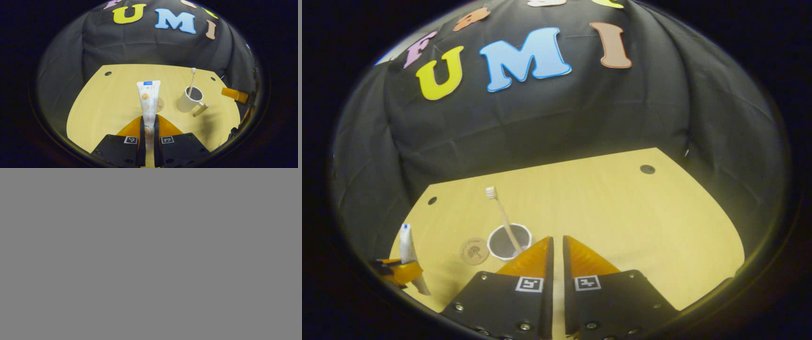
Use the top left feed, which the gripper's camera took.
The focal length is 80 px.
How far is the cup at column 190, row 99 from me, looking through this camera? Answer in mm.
232

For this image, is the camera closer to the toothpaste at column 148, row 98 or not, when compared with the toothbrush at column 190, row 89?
Yes

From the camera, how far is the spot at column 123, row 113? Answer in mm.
292

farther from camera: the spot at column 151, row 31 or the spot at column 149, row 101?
spot at column 151, row 31

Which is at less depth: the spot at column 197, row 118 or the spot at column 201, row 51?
spot at column 197, row 118

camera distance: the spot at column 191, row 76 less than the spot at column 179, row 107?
No

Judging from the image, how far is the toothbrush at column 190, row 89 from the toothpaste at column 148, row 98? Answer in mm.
221

